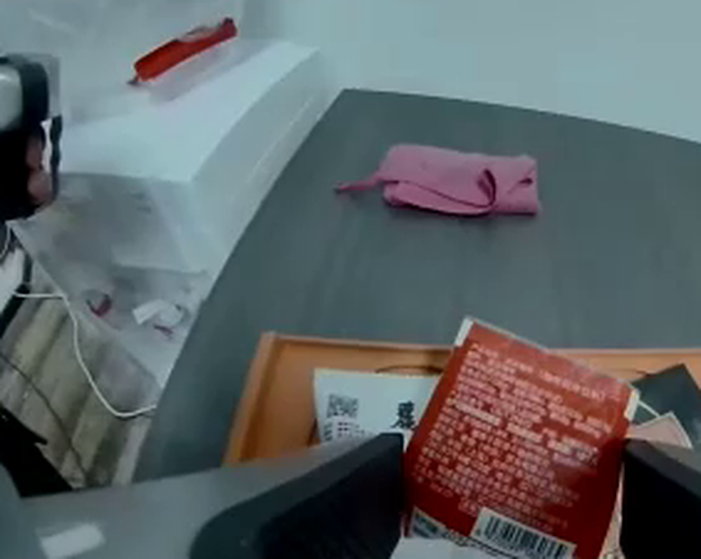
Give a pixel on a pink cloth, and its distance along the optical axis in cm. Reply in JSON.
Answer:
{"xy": [447, 181], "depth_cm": 33.5}

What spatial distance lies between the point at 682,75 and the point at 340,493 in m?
0.601

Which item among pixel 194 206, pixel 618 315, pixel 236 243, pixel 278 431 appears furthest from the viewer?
pixel 236 243

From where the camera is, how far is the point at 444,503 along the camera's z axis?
0.083 metres

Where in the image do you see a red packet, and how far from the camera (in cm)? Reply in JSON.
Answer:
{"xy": [513, 446], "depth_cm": 7.9}

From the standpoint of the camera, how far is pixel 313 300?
0.298 m

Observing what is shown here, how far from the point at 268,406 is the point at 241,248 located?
0.653 feet

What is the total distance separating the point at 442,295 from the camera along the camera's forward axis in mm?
280

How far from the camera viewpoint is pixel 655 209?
30.2 centimetres

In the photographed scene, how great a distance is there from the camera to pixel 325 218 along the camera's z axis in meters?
0.355

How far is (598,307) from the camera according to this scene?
9.62 inches

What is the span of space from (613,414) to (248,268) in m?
0.300

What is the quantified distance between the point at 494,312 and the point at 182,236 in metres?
0.257

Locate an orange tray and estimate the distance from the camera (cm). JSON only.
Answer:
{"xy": [283, 387], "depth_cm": 17.9}

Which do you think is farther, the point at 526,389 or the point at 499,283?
the point at 499,283

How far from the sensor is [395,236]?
32.8 cm

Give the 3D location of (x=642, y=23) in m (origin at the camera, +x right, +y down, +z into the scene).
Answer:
(0.333, -0.337, 0.312)

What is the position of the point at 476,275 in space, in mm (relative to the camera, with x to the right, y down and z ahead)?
(97, -3, 285)

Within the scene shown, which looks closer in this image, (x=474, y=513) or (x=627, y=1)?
(x=474, y=513)

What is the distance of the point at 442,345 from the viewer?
0.831 ft
